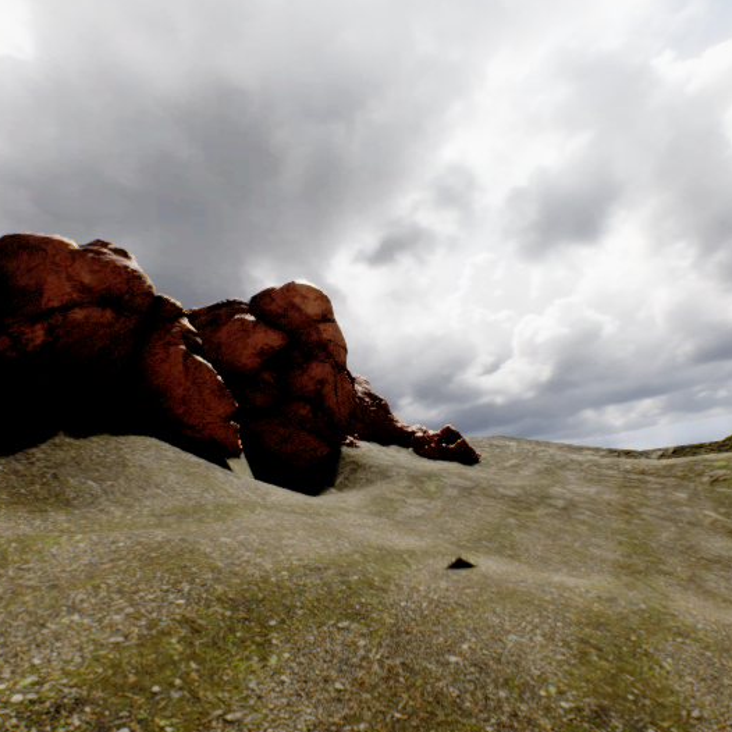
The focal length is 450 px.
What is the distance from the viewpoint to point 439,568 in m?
6.64

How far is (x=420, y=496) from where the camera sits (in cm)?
1400

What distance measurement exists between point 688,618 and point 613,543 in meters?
6.53

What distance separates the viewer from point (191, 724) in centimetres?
318

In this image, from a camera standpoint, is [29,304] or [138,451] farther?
[29,304]

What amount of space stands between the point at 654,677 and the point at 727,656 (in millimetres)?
1491

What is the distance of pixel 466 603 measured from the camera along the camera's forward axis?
5.45 m

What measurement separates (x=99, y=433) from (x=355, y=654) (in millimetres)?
7444

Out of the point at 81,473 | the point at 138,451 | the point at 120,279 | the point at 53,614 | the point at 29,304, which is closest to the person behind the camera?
the point at 53,614

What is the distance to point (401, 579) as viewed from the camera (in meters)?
5.80

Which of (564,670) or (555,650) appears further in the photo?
(555,650)

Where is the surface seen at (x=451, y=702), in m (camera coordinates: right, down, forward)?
(0.76, 2.98, 3.77)

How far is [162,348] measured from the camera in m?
12.1

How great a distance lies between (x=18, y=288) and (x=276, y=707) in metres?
11.9

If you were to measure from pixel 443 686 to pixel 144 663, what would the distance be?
8.52 ft

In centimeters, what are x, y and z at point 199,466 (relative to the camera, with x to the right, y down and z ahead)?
(-364, 226, 984)

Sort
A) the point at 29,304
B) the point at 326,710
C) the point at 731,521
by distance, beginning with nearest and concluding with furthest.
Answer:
the point at 326,710 < the point at 29,304 < the point at 731,521

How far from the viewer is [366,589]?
17.5 feet

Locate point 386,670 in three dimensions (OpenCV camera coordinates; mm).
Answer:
(195, 2869, 4042)

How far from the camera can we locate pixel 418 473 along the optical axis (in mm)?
16105

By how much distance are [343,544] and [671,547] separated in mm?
10953

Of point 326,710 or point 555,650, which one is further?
point 555,650

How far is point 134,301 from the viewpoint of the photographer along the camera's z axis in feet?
39.1
